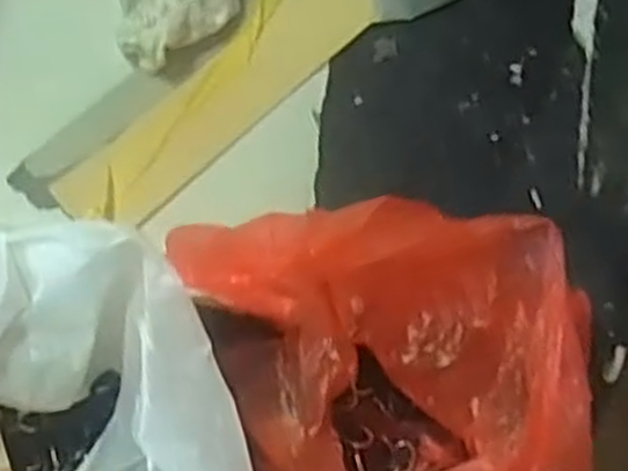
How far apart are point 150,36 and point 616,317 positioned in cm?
31.9

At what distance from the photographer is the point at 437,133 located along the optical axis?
0.577 m

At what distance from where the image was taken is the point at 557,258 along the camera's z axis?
1.375ft

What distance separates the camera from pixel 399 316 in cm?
46.9

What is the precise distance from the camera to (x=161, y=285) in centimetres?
40.5

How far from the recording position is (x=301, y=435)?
1.401 feet

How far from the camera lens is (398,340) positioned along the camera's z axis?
0.467 meters

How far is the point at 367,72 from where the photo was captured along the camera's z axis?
58.7cm

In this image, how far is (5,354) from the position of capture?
1.351ft

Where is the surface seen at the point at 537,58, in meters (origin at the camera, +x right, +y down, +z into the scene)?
(0.138, -0.110, 0.603)

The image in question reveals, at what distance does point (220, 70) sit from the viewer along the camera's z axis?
57.0 cm

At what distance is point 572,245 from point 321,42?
0.196 meters

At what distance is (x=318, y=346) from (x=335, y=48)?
23.4 cm

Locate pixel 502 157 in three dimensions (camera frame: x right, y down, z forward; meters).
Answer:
(0.113, -0.047, 0.577)

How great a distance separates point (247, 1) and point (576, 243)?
0.823 feet

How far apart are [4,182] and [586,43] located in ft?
1.230

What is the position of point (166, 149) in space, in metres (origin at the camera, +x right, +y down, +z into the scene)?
(-0.090, -0.052, 0.545)

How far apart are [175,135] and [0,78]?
118 mm
